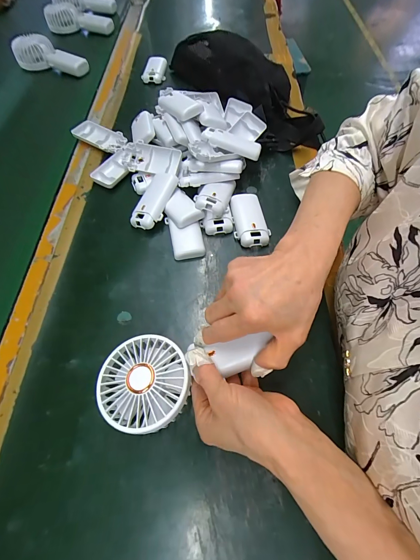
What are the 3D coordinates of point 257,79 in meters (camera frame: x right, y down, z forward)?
(0.090, -0.382, 0.511)

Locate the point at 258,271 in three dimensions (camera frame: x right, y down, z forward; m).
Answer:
(0.041, -0.007, 0.228)

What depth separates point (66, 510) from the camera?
0.801 ft

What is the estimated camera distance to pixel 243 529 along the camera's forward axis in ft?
0.778

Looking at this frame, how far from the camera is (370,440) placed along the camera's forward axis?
19.5 centimetres

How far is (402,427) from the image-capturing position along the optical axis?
17.6 cm

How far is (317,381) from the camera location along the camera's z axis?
297mm

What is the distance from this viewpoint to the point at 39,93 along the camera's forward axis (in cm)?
72.1

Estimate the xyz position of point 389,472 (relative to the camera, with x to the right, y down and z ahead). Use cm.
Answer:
(11.5, 12.3, 17.4)

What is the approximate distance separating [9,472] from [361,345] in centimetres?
34.0

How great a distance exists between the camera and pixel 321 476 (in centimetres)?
18.8

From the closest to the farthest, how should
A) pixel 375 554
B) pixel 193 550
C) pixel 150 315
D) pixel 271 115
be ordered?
pixel 375 554
pixel 193 550
pixel 150 315
pixel 271 115

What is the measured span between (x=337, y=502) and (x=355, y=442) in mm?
50

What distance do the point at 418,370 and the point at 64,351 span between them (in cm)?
33.0

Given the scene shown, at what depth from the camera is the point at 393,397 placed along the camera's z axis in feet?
0.613

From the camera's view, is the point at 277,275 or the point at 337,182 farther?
the point at 337,182

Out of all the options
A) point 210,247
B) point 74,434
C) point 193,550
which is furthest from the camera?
point 210,247

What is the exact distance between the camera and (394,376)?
0.628 feet

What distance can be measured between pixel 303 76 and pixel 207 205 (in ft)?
4.697

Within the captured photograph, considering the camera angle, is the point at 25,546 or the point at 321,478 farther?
the point at 25,546

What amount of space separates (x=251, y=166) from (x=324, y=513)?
444 millimetres

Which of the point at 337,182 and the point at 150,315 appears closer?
the point at 337,182

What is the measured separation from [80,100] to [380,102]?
0.775 meters
